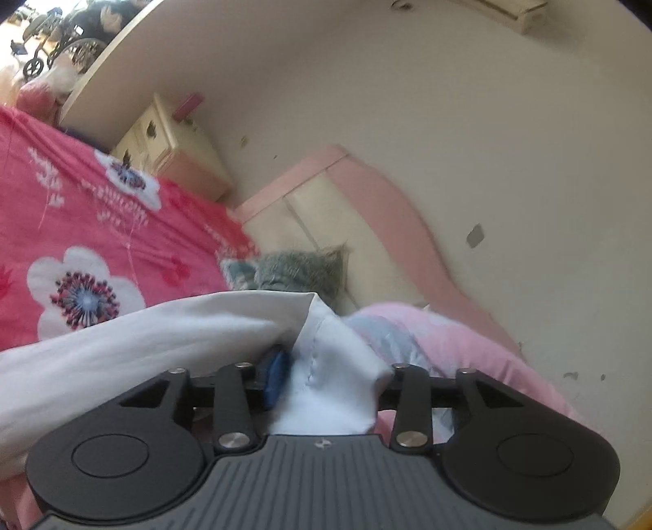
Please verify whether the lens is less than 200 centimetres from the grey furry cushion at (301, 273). Yes
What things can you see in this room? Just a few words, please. Headboard, nightstand, floral bedding, fluffy grey cushion, white cloth, gripper
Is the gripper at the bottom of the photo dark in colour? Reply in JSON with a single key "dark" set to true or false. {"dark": true}
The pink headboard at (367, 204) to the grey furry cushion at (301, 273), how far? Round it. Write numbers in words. Thirty-two centimetres
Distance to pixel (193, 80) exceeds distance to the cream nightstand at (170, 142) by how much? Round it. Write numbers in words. Fifteen centimetres
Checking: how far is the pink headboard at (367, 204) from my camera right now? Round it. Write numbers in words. Ninety-four centimetres
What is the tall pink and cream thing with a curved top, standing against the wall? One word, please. Headboard
